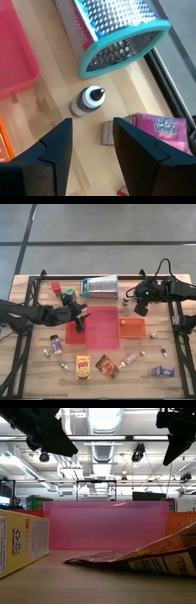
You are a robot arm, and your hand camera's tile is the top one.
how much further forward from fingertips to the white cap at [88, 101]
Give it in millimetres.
117 mm

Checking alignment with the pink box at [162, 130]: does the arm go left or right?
right

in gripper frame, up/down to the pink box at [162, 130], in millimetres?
56 mm down

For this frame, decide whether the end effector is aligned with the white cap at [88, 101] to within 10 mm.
nope

